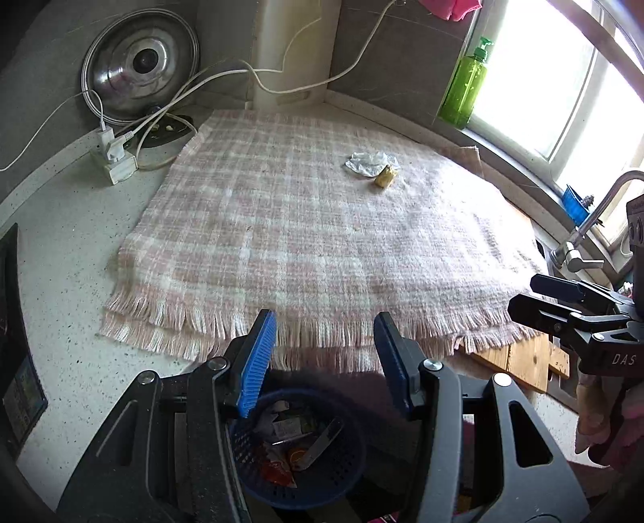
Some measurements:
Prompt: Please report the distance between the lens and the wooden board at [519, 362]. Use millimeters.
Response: 209 mm

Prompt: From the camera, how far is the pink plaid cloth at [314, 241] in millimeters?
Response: 278 mm

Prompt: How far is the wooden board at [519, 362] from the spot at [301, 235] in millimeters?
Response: 308 mm

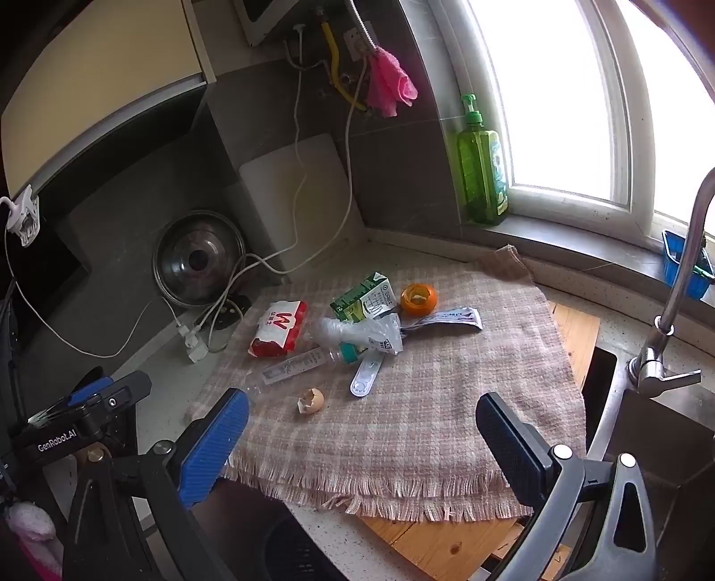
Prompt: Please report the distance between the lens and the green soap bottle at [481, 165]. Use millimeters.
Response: 491 mm

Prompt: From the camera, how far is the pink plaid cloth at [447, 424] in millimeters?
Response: 308 mm

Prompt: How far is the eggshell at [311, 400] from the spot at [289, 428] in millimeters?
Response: 59 mm

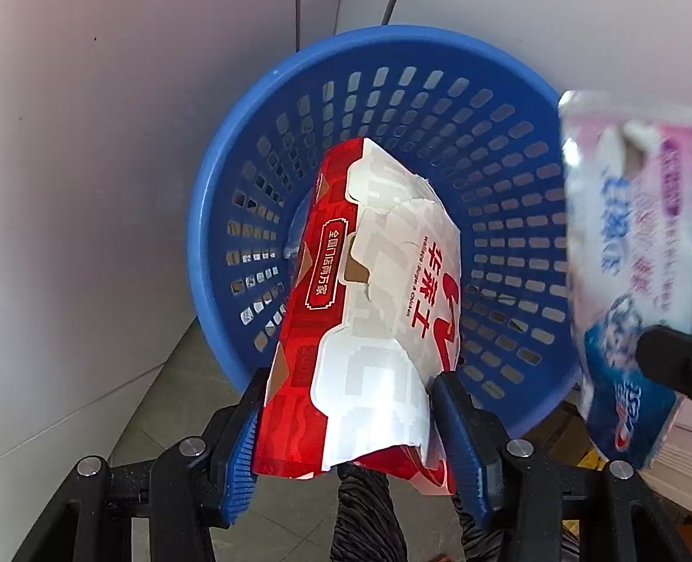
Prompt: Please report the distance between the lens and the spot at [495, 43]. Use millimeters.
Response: 185 mm

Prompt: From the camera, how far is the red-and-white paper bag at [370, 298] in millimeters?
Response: 86 mm

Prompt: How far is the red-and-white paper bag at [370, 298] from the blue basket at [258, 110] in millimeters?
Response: 120 mm

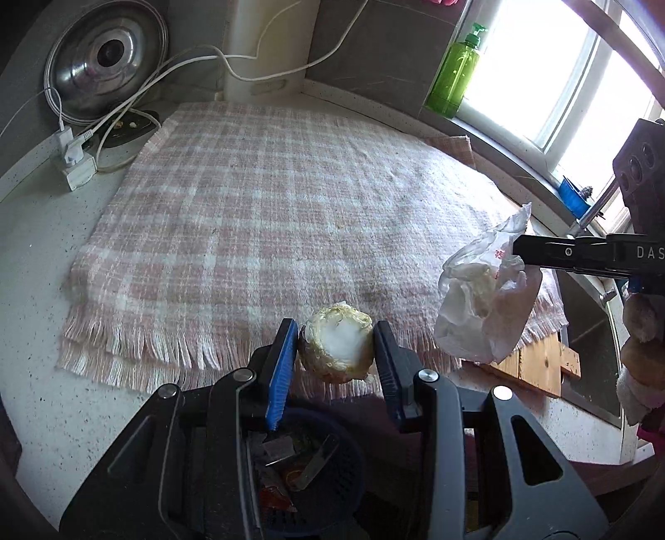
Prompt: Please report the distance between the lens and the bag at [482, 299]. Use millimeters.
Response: 131 mm

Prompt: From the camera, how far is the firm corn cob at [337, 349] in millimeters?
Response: 104 mm

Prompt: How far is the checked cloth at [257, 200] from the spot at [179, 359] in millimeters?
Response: 183 mm

